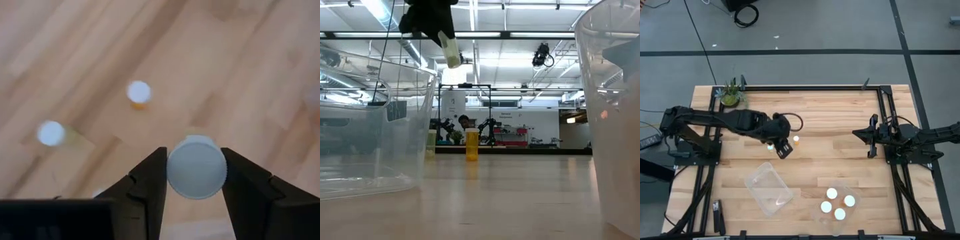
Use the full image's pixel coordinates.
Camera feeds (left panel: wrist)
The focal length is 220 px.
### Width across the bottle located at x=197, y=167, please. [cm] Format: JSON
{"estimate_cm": 2.5}

